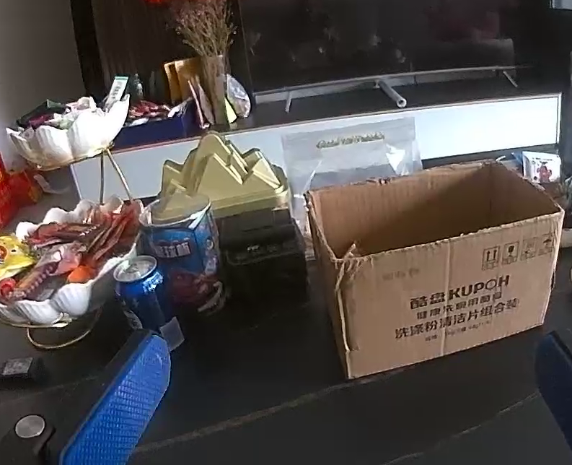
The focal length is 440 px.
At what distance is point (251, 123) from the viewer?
159.5cm

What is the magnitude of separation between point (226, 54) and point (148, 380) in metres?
1.73

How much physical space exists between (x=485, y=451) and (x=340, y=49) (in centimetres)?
164.4

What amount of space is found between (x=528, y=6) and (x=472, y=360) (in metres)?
1.79

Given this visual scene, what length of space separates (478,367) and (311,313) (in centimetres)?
21.6

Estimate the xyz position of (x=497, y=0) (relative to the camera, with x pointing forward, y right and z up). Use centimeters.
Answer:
(153.7, 87.1, 98.9)

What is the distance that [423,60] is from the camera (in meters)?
1.69

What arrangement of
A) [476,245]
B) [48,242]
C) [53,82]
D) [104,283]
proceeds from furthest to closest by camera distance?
1. [53,82]
2. [48,242]
3. [104,283]
4. [476,245]

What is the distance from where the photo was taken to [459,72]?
1703 mm

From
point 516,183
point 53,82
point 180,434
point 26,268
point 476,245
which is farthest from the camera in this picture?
point 53,82

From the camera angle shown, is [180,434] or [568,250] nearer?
[180,434]

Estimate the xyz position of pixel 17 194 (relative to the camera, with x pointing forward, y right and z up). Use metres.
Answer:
(2.338, -1.647, 0.200)

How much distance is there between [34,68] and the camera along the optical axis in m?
2.77

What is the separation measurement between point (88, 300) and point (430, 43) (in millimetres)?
1665

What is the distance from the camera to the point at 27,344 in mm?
564

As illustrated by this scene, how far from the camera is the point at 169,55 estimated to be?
1740mm

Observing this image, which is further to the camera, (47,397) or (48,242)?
(48,242)

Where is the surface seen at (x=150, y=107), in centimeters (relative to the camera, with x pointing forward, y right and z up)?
(163.1, -54.1, 47.6)

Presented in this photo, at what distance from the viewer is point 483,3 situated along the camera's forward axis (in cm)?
154.9

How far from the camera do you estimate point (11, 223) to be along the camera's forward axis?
2.23 meters

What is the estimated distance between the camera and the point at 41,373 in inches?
19.92

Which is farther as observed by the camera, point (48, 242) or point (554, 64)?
point (554, 64)

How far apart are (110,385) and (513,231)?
364 millimetres
